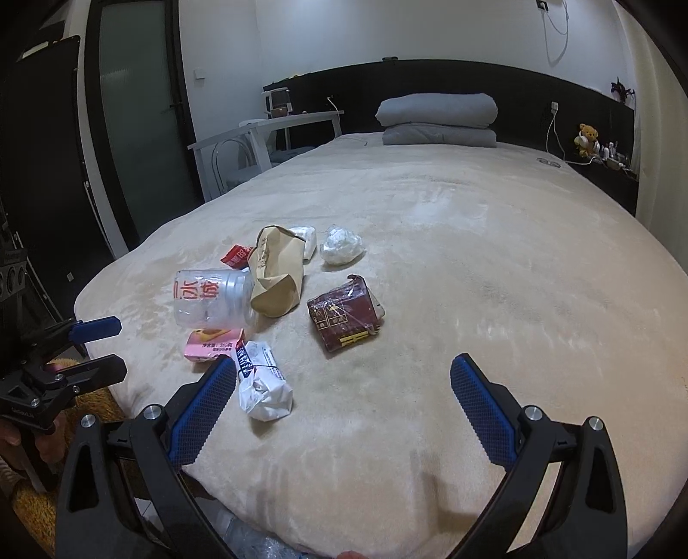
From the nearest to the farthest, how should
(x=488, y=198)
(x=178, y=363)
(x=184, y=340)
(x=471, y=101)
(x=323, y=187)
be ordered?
(x=178, y=363) → (x=184, y=340) → (x=488, y=198) → (x=323, y=187) → (x=471, y=101)

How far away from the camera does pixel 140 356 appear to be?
266mm

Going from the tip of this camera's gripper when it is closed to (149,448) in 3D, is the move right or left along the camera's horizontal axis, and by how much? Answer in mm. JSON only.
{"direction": "left", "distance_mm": 56}

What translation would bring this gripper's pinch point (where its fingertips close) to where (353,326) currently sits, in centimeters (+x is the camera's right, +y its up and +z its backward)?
(1.0, 0.1, -9.8)

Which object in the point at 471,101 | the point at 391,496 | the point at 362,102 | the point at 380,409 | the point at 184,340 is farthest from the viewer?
the point at 362,102

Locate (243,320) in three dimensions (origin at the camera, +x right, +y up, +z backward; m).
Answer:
(-0.097, -0.035, -0.250)

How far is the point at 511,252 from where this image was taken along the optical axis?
32.4 cm

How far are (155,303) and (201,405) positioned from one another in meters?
0.363

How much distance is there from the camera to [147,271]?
0.428 meters

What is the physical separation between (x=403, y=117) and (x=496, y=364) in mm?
1426

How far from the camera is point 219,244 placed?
0.453 meters

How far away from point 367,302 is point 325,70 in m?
2.113

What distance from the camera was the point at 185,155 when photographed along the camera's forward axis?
4.388ft

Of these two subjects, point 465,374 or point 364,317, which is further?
point 364,317

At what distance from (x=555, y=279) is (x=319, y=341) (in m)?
0.317

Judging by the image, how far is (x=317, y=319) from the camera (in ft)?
0.760

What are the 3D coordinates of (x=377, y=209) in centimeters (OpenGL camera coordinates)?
(6.6, 13.8, -46.4)

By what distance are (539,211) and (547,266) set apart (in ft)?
0.758

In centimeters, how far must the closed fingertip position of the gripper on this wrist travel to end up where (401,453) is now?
10.1

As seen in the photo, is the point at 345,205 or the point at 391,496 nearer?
the point at 391,496

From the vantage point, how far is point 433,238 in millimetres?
355

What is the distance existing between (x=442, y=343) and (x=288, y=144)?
7.413ft

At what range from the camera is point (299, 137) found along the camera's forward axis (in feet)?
6.408

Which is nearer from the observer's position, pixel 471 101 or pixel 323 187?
pixel 323 187

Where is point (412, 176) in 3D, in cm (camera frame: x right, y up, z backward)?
(17.6, 27.0, -59.7)

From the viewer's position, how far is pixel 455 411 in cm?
17.7

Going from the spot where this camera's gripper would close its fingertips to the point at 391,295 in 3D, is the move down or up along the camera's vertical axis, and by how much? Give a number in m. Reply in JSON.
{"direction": "up", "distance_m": 0.026}
